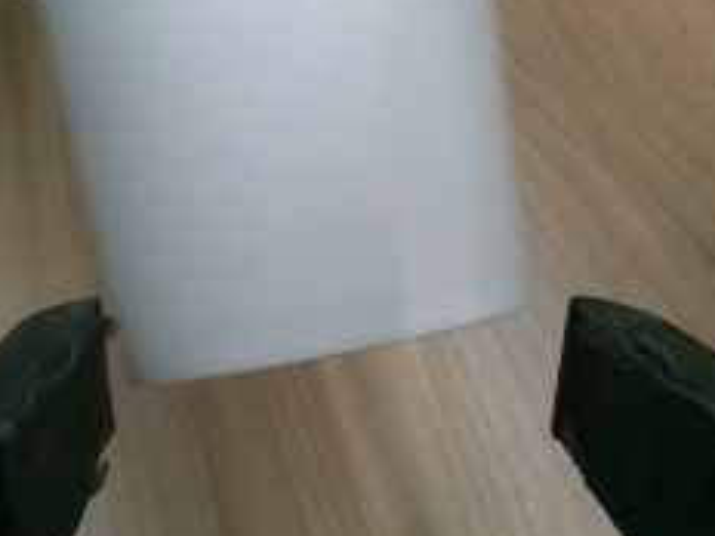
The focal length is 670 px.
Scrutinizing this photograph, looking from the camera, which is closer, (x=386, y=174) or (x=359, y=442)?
(x=386, y=174)

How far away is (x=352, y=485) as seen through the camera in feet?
0.552

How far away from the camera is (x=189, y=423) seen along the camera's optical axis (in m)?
0.178

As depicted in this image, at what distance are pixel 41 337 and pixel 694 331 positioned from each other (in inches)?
6.63

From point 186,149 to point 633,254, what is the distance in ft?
0.509

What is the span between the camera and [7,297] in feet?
0.660

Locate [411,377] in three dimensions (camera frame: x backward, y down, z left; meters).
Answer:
(-0.183, 0.030, -0.014)

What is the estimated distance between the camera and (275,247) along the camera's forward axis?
0.085 m

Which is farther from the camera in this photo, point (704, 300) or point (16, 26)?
point (16, 26)

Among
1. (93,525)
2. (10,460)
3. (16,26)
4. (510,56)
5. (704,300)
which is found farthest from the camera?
(16,26)

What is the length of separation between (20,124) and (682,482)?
0.244m

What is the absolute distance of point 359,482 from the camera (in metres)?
0.169

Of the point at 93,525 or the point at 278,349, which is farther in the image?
the point at 93,525

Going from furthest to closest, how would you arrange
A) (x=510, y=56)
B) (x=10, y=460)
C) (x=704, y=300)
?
(x=510, y=56), (x=704, y=300), (x=10, y=460)

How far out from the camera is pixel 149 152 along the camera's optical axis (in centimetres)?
8.3

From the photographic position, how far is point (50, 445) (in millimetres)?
70

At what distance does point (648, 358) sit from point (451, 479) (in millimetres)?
99

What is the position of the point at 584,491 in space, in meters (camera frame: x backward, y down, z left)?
(-0.166, 0.054, -0.054)

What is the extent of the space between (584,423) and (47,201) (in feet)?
0.634

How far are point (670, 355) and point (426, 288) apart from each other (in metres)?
0.029

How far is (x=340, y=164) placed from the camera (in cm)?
8.5

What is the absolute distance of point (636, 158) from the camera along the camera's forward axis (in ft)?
0.721

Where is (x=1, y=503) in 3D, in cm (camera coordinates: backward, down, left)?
(-6.0, 2.3, 3.5)
